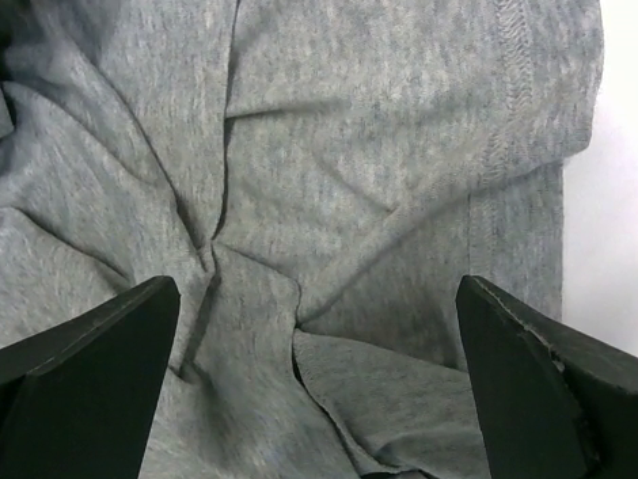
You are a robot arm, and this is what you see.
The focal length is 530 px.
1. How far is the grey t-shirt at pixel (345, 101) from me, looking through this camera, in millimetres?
136
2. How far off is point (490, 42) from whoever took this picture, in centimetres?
12.6
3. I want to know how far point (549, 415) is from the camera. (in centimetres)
8.5
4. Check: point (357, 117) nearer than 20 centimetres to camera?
yes
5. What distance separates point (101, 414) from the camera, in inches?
4.2
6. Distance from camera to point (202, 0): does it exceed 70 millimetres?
yes
